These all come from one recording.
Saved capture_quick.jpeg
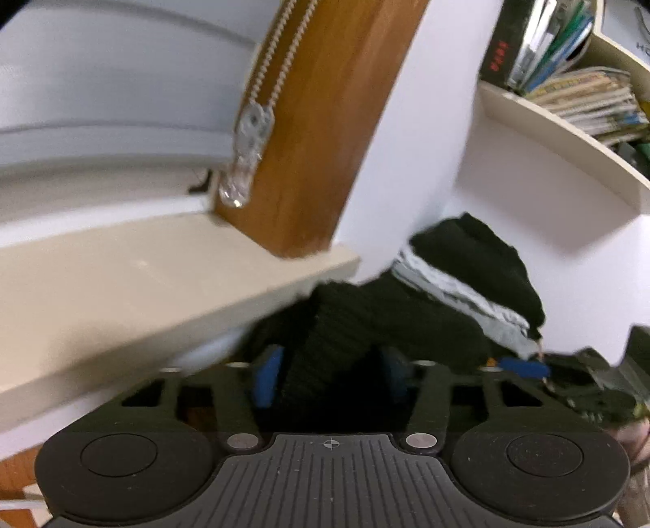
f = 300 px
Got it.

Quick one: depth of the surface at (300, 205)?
about 25.6cm
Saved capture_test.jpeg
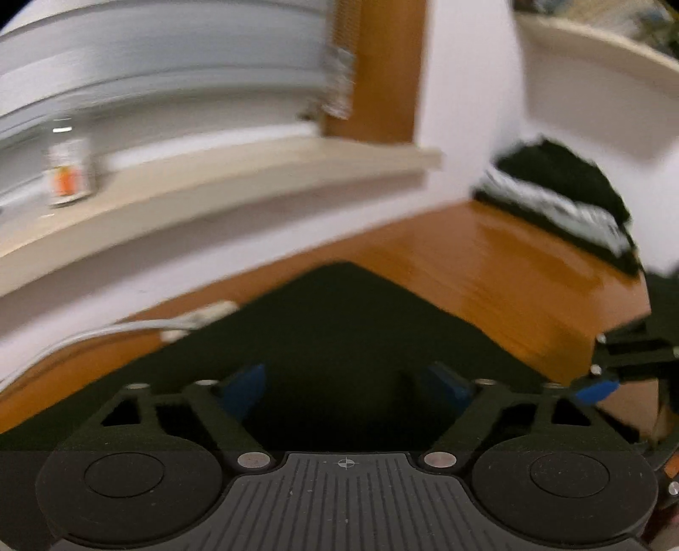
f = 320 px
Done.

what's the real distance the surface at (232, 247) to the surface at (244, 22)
about 24.5cm
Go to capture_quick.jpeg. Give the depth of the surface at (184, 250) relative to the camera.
about 22.9cm
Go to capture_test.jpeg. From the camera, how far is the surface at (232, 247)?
about 29.3cm
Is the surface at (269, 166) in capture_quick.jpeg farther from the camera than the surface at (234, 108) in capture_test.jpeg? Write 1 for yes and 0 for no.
0
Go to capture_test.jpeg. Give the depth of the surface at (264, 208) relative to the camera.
about 30.0cm
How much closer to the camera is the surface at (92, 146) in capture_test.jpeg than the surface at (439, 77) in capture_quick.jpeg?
14.1cm
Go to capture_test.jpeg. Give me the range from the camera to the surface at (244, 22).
about 23.2cm
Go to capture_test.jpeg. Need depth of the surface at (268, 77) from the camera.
about 28.5cm
